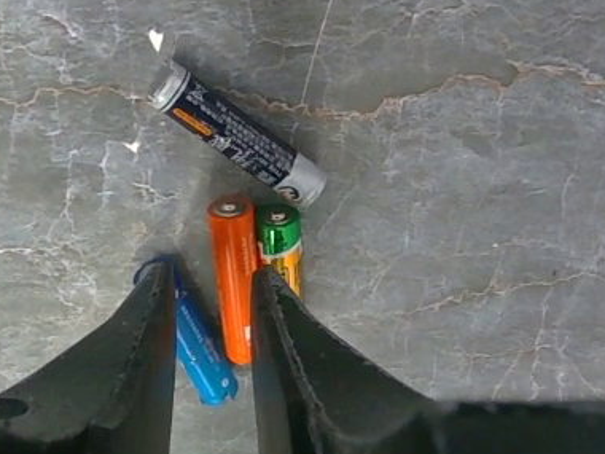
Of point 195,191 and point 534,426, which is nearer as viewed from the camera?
point 534,426

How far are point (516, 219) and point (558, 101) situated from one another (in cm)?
3.0

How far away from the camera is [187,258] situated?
0.163 metres

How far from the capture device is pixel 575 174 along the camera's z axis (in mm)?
170

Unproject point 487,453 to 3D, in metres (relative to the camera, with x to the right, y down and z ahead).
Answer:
(0.009, 0.011, 0.035)

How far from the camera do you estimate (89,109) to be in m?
0.139

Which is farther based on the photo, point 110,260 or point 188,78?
point 110,260

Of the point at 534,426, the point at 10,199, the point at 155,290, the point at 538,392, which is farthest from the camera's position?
the point at 538,392

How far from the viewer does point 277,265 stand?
0.157m

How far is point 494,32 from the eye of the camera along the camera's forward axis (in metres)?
0.147

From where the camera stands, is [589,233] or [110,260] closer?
[110,260]

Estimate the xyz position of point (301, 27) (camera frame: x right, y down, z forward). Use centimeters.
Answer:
(-0.1, -4.0, 13.9)

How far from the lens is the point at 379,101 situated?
15.0 centimetres

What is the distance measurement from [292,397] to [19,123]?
92mm

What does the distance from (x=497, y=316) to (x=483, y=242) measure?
0.025 metres

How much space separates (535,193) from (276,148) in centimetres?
6.7

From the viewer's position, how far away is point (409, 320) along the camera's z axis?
7.30 inches

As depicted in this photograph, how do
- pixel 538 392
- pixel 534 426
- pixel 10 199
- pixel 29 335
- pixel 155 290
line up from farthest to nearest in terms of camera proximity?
pixel 538 392, pixel 29 335, pixel 10 199, pixel 155 290, pixel 534 426

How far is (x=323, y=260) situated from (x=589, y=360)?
0.288 ft

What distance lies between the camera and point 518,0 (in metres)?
0.144

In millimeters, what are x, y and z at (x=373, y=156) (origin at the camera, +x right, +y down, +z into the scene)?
(15, -16, 157)

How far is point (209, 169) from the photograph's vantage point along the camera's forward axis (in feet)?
0.497

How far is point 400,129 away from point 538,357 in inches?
3.35
